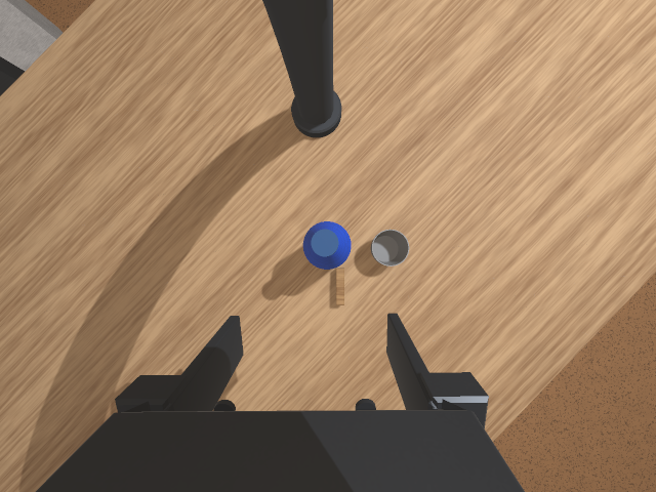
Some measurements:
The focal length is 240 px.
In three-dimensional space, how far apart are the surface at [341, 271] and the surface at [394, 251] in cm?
9.9
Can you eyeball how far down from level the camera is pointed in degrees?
86
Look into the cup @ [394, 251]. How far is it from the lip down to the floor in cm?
4.5
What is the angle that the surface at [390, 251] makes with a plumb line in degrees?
89
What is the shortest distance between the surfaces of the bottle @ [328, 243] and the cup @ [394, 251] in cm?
3.6
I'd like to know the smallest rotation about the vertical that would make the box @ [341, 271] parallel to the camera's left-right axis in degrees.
89
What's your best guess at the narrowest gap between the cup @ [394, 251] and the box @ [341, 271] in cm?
5.1
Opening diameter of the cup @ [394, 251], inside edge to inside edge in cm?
5.5
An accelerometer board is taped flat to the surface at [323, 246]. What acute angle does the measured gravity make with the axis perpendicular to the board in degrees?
0
